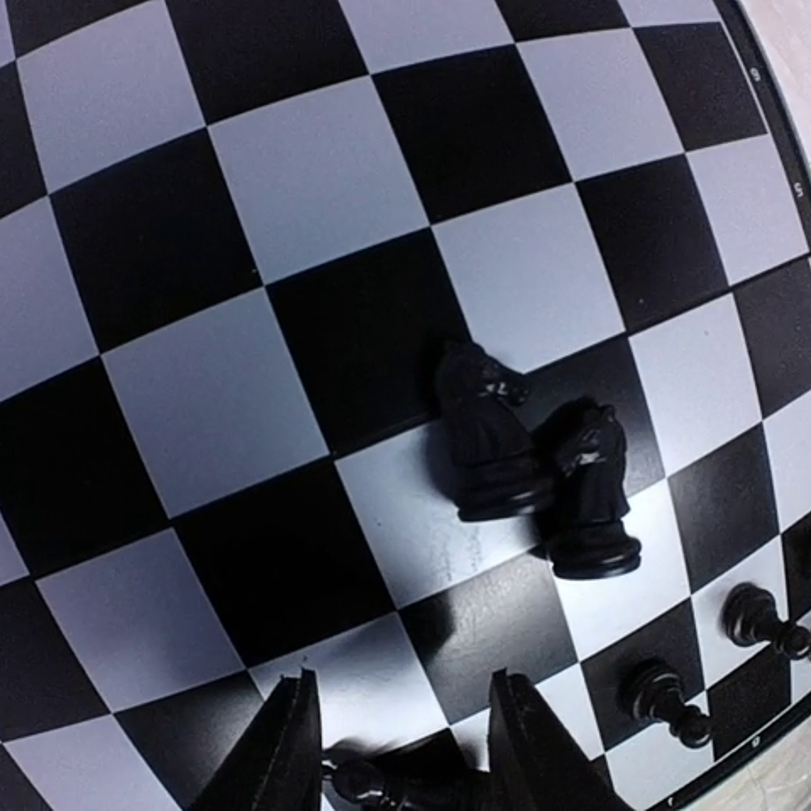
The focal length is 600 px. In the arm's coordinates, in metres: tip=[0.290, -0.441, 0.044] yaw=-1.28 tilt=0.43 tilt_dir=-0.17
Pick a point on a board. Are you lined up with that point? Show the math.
Board: pixel (178, 242)
Spot straight below the gripper: (385, 658)
Gap right in the picture ≈ -0.035 m
Gap up in the picture ≈ 0.079 m
Picture right, in the arm's axes = (cos(yaw), sin(yaw)) = (cos(-1.28), sin(-1.28)) = (0.287, -0.958)
Picture up, in the arm's axes = (-sin(yaw), cos(yaw)) = (0.958, 0.287)
Move = gap right * picture right + gap up * picture up = -0.035 * (0.287, -0.958) + 0.079 * (0.958, 0.287) = (0.066, 0.056) m
New position = tip + move = (0.290, -0.441) + (0.066, 0.056) = (0.356, -0.385) m
Distance to move = sqrt(0.066^2 + 0.056^2) = 0.087 m
Lined up (within 0.02 m)? 0.087 >= 0.02, so no
